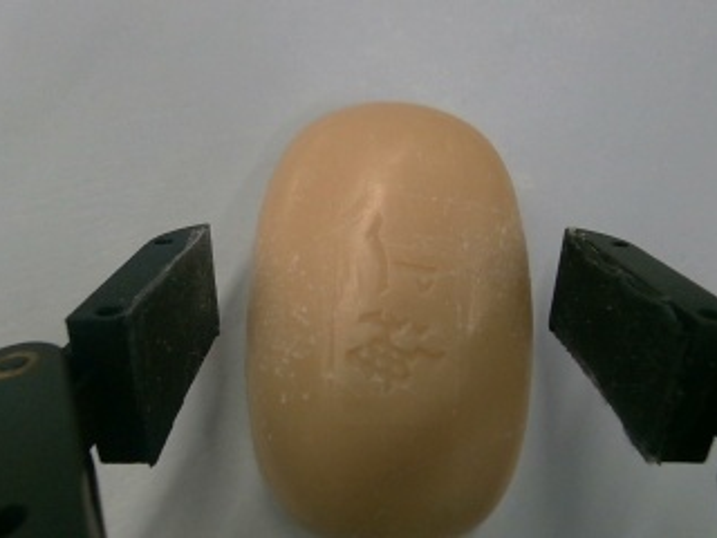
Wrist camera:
Estimate depth: pixel 375,184. In inches, please. Roughly is fine. Answer in JSON.
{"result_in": 3}
Give a pixel on the peach-coloured oval soap, and its distance along the optical axis in inches. Answer in JSON.
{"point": [388, 321], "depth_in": 3}
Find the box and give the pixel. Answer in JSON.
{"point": null}
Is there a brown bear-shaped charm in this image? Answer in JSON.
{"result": false}
Pixel 648,359 is how far from the camera in inches? Roughly is fine. Answer in JSON.
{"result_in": 3}
